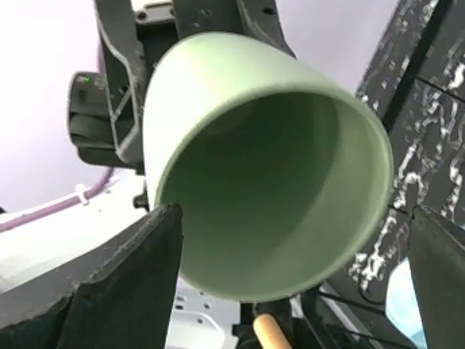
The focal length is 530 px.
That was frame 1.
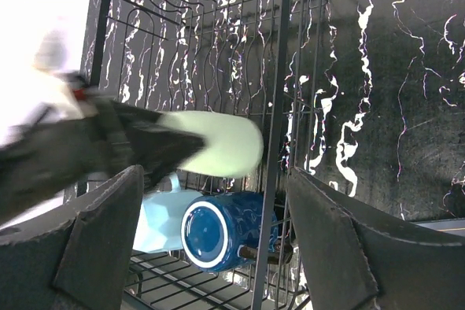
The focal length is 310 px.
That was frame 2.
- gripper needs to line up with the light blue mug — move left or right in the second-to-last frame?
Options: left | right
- right
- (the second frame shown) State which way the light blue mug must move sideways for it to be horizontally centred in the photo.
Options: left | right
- right
